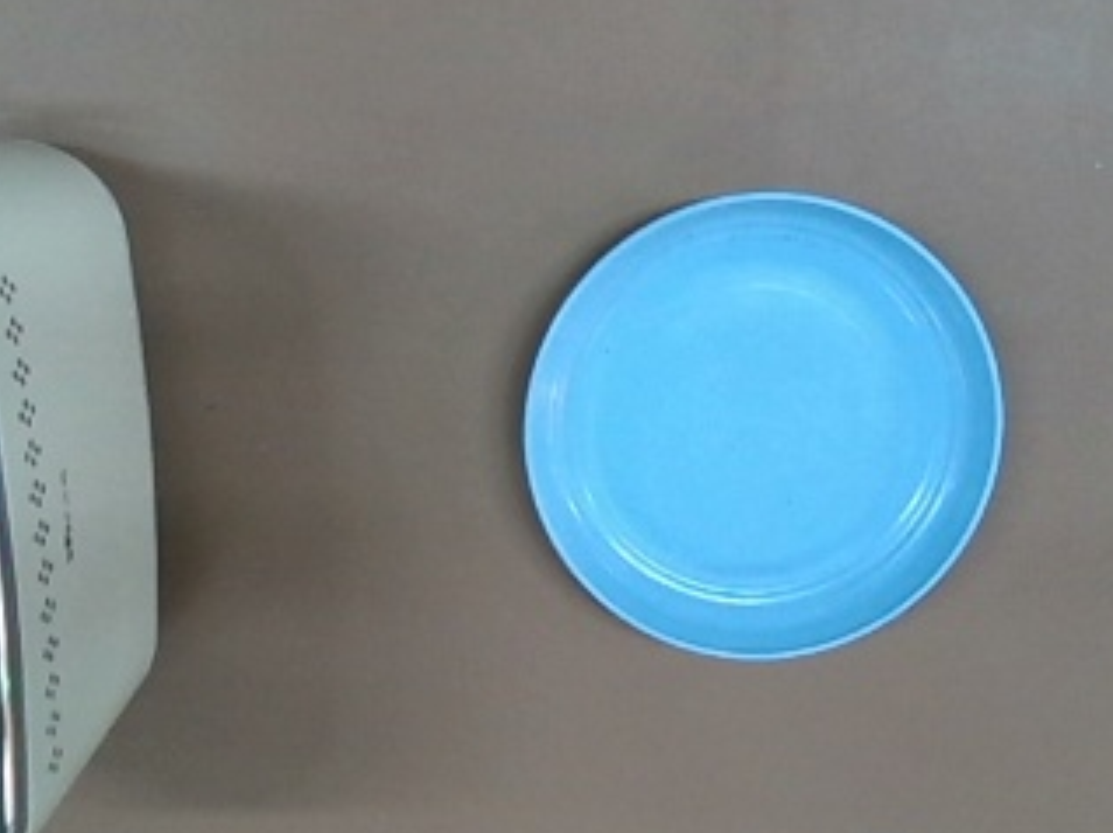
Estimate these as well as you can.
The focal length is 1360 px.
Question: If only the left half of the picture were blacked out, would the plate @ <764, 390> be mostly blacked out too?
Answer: No

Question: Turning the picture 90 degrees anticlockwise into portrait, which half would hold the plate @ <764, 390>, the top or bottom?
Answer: Top

